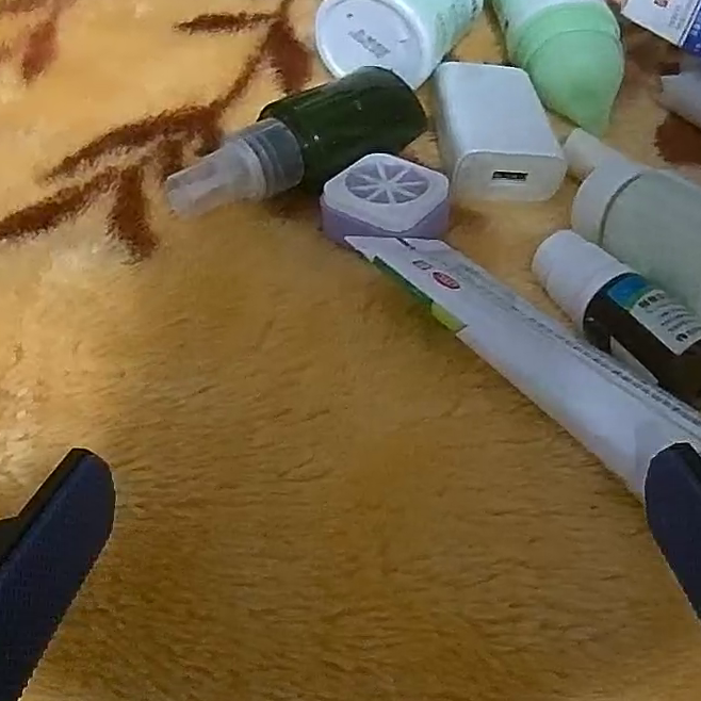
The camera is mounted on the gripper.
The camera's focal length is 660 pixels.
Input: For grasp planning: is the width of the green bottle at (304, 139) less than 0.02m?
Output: Nope.
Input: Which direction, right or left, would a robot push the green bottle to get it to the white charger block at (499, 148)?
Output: right
